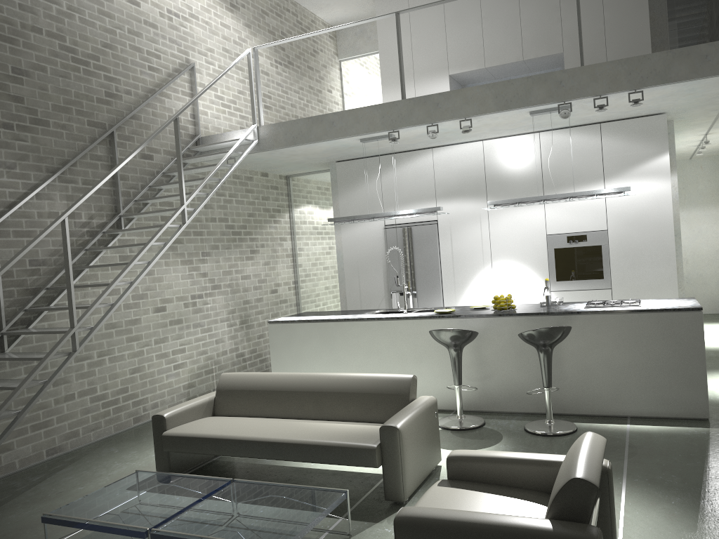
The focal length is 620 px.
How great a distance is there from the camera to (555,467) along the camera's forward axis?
3136 mm

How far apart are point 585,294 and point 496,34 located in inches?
185

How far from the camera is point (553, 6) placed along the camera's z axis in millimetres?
9491

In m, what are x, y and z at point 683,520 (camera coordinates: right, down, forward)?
(1.85, 1.43, 3.56)

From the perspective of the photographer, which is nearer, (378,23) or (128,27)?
(128,27)

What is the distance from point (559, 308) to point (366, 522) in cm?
318

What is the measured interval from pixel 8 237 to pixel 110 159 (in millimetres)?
1493

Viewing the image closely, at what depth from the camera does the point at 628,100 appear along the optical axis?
586 centimetres

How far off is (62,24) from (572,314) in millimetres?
5678

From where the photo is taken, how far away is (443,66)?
33.6 ft

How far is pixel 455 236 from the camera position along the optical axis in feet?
26.7

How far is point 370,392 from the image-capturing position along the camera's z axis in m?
4.79

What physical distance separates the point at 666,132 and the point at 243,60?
569cm

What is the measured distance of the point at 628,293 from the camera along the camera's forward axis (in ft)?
24.0

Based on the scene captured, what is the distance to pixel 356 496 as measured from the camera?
14.1 ft

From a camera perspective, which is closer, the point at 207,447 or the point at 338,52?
the point at 207,447

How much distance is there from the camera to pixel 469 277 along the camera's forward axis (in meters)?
8.09

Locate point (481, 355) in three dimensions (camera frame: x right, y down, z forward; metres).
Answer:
(1.20, 0.85, 6.15)

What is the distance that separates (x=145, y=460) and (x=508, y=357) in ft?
11.4

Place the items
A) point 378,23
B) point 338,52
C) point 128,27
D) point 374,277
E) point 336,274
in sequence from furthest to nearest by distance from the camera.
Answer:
point 338,52, point 378,23, point 336,274, point 374,277, point 128,27

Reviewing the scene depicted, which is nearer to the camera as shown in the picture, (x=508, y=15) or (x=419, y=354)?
(x=419, y=354)

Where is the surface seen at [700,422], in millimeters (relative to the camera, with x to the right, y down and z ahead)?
(2910, 1309, 5315)

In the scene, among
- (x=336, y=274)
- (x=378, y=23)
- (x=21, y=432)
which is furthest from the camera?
(x=378, y=23)
